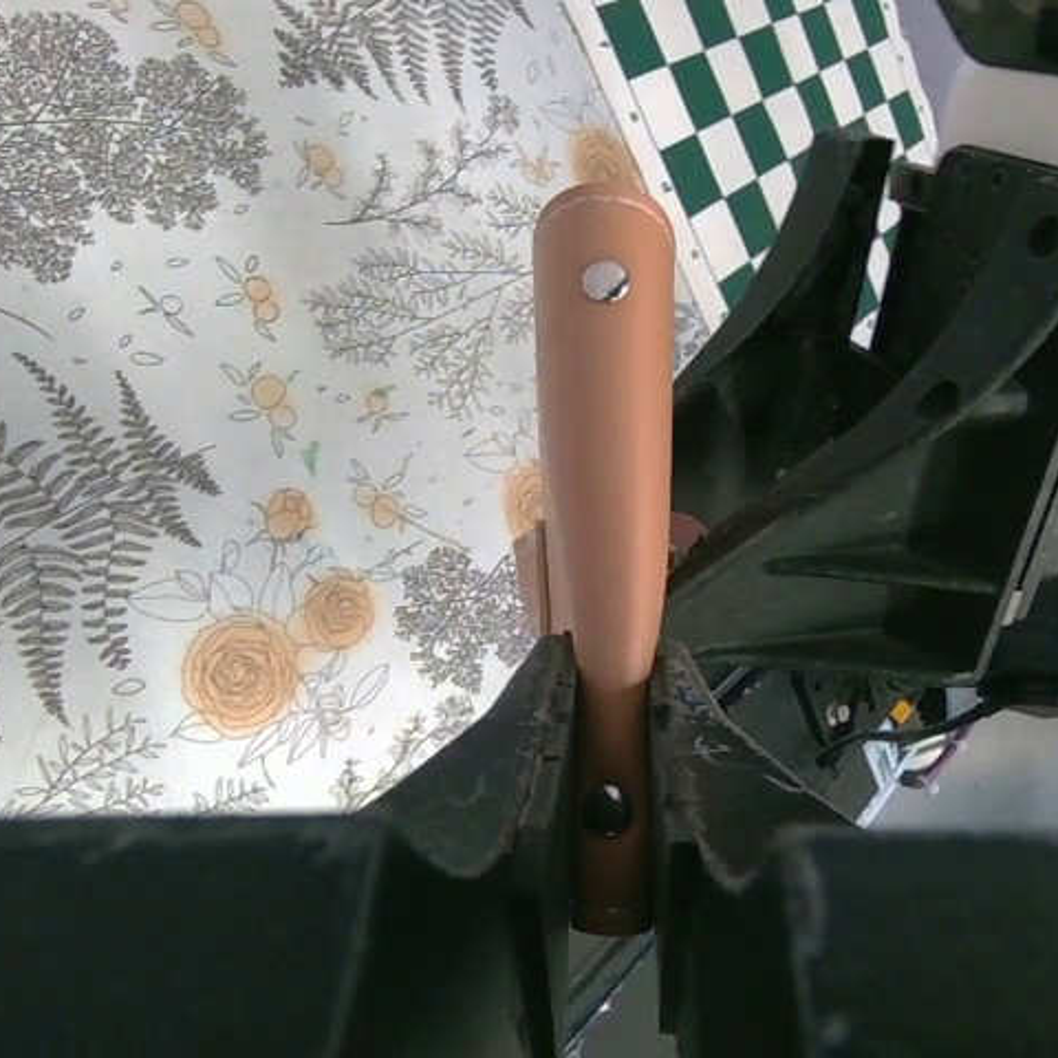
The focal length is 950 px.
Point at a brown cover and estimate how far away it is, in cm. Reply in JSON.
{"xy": [602, 441], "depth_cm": 13.1}
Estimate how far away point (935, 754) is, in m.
0.63
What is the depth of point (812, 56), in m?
0.60
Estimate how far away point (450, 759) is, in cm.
9.4
